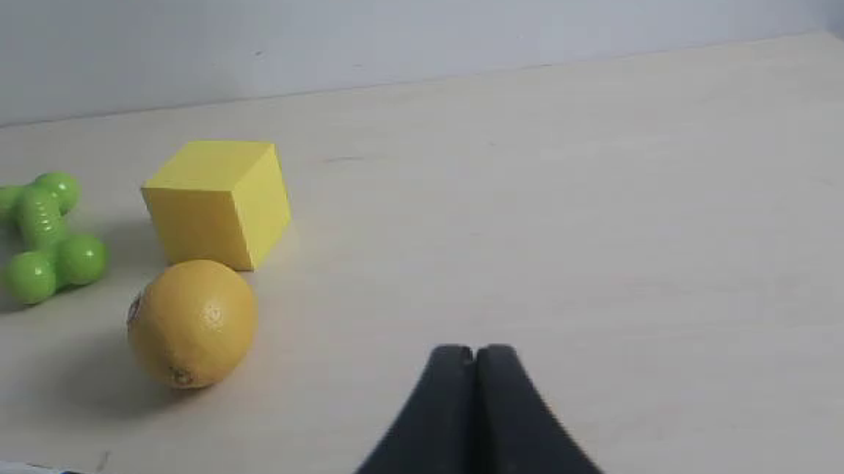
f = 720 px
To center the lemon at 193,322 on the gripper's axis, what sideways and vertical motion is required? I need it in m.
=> left: 0.13 metres, down: 0.10 metres
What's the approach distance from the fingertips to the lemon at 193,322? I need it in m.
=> 0.20 metres
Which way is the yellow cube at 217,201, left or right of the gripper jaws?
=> left
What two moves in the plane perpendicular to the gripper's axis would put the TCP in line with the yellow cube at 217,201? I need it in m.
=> left: 0.14 metres, down: 0.08 metres
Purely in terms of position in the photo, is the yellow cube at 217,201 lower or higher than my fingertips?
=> higher
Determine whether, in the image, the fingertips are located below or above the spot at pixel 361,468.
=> above
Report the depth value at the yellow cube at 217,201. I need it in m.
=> 0.42 metres
